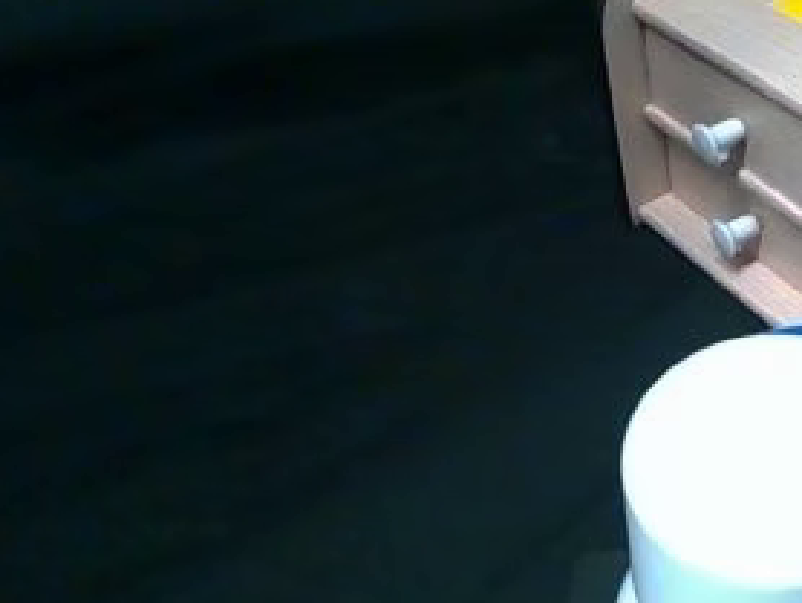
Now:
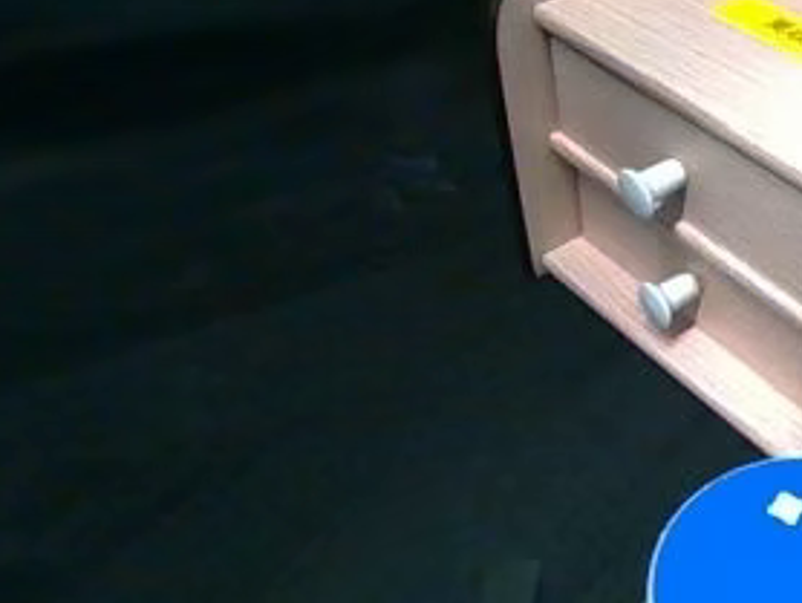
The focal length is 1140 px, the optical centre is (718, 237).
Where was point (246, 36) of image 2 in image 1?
[405, 40]
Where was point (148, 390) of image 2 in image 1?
[331, 302]
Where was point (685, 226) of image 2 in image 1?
[746, 173]
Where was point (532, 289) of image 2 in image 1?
[630, 235]
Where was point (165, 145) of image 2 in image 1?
[342, 124]
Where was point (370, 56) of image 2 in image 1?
[506, 55]
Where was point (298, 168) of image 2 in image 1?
[446, 142]
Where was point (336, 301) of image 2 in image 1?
[474, 241]
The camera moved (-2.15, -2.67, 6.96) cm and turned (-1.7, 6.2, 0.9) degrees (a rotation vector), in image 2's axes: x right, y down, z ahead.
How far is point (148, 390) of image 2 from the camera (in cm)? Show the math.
Match in image 1: (331, 302)
Lens distortion: small
Corrected for the turn = (331, 302) rotated by (1.7, -6.2, -0.9) degrees = (189, 278)
Disparity in y = 278 - 390 = -112 px
Pixels from centre = 278 - 237 = 41 px
Depth = (focal length × move down - pixels from centre × move ahead) / disparity = (1140 × (-2.67) - 41 × 6.96) / (-112) = (-3043.8 - 285.36) / (-112) = -3329.16 / (-112) = 29.7 cm
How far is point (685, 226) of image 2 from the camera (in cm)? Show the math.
Match in image 1: (746, 173)
Lens distortion: small
Corrected for the turn = (746, 173) rotated by (1.7, -6.2, -0.9) degrees = (621, 139)
Disparity in y = 139 - 226 = -87 px
Pixels from centre = 139 - 237 = -98 px
Depth = (focal length × move down - pixels from centre × move ahead) / disparity = (1140 × (-2.67) - (-98) × 6.96) / (-87) = (-3043.8 - (-682.08)) / (-87) = -2361.72 / (-87) = 27.1 cm
